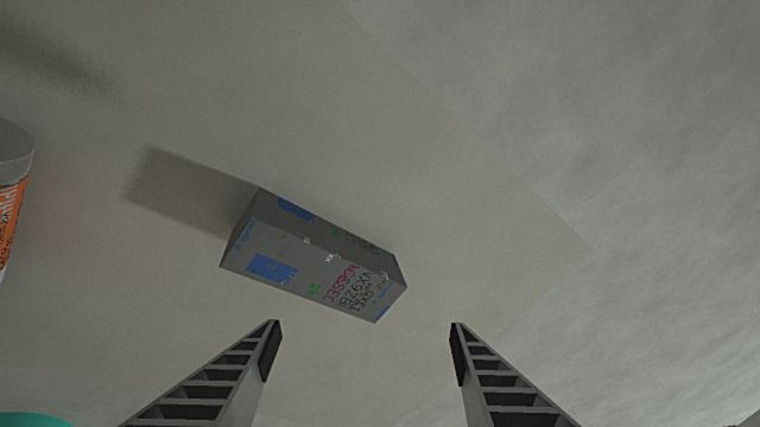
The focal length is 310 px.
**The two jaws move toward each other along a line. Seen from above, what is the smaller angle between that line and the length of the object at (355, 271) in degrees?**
37

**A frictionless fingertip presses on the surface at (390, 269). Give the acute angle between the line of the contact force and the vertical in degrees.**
90

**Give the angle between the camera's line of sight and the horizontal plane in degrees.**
58

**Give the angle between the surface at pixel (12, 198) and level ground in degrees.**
88

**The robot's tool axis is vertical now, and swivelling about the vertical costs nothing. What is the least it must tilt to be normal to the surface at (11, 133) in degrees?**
90

